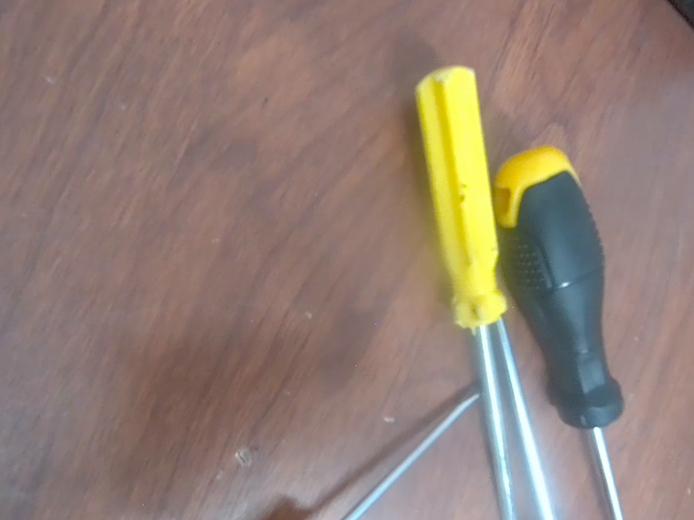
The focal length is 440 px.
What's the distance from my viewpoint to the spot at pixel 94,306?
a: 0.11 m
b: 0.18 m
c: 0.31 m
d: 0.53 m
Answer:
a: 0.11 m
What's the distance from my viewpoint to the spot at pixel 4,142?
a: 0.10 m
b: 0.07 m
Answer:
a: 0.10 m
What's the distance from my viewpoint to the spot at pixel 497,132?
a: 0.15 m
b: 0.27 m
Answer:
a: 0.15 m
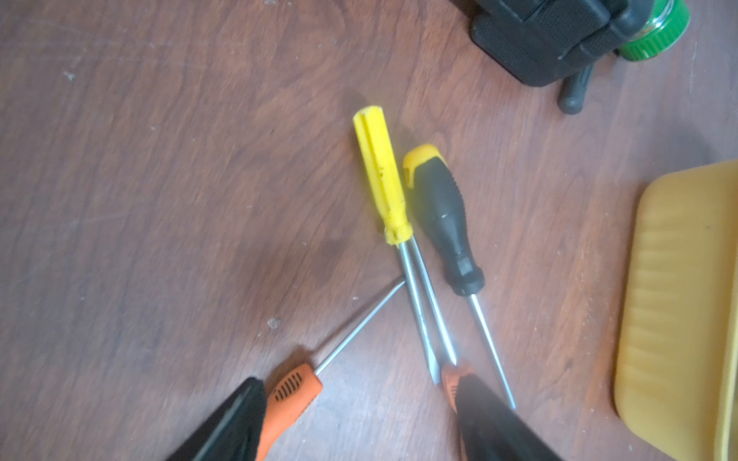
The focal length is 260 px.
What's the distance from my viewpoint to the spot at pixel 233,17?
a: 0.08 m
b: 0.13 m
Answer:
b: 0.13 m
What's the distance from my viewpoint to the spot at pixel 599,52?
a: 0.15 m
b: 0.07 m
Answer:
a: 0.15 m
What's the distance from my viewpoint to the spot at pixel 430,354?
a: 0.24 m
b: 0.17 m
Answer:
b: 0.17 m
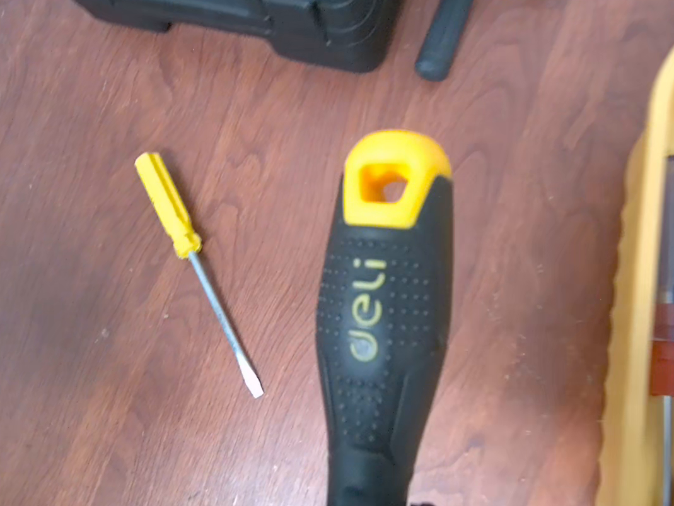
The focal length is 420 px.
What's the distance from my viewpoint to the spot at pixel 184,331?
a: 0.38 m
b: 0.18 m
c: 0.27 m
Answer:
c: 0.27 m
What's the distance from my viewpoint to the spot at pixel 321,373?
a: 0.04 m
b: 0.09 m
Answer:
b: 0.09 m
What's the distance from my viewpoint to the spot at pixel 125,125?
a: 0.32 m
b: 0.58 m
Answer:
a: 0.32 m
